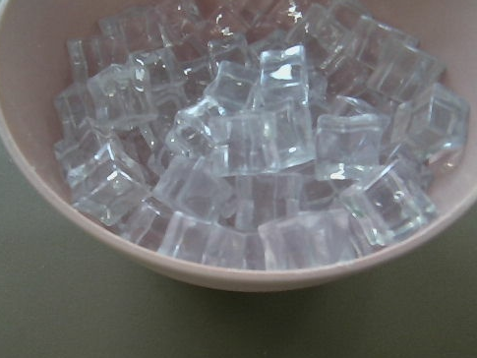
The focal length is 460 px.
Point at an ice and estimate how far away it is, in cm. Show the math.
Position in the image: (348, 141)
Opposite edges: (316, 147), (380, 147)
Size in the image = 380 - 316 = 64 px
True size ≈ 2.6 cm
Depth = focal length × true size / size in the image = 460 × 2.6 / 64 = 18.7 cm
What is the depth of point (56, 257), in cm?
24.1
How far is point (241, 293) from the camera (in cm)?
23.3
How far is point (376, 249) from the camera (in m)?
0.161
